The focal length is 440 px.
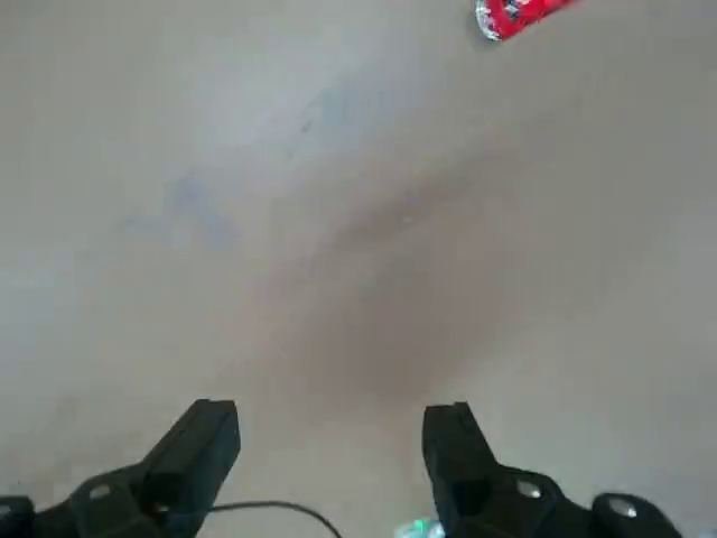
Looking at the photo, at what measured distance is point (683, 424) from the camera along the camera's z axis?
64.9 centimetres

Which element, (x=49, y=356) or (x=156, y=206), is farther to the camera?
(x=49, y=356)

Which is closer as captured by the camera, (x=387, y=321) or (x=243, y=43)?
(x=243, y=43)

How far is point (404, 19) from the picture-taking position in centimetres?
44.5

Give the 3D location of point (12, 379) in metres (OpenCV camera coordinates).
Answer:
(-0.474, 0.144, 0.583)

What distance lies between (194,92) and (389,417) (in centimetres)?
48.6

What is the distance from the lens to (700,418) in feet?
2.12

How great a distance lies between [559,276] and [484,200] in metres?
0.15

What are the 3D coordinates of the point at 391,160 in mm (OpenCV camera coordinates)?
(34, -129, 496)

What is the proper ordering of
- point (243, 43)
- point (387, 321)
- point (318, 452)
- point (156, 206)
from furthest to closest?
point (318, 452) → point (387, 321) → point (156, 206) → point (243, 43)

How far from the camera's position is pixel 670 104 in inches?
19.00

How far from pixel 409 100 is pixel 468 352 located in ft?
1.09

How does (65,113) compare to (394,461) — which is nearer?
(65,113)

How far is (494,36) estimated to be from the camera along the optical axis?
1.479ft

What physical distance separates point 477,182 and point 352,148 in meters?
0.15

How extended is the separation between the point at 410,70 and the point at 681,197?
364mm

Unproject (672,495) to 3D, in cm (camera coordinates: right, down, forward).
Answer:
(50.8, 36.4, 70.4)

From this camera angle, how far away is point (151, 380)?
0.59 metres

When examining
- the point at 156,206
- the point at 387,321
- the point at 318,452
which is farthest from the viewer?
the point at 318,452

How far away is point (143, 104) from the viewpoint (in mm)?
467

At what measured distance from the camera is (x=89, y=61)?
1.479 feet

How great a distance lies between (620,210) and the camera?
1.719 feet

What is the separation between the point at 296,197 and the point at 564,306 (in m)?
0.37
